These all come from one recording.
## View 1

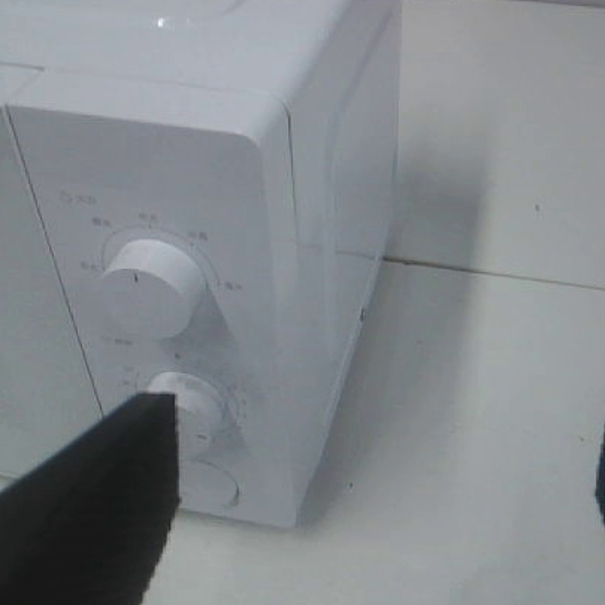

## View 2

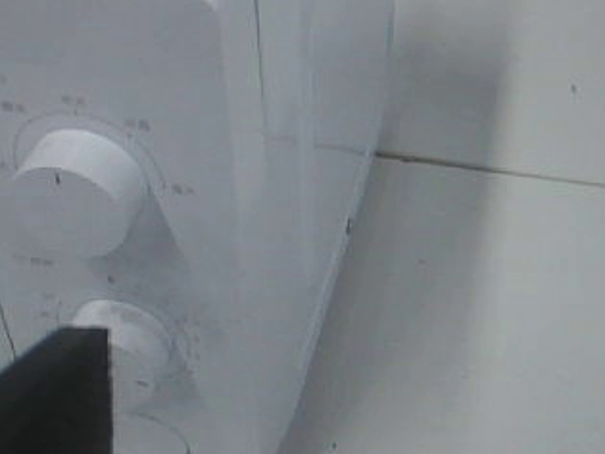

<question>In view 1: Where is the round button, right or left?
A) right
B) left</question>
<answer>B</answer>
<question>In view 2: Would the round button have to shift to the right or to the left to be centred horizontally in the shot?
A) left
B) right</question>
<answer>B</answer>
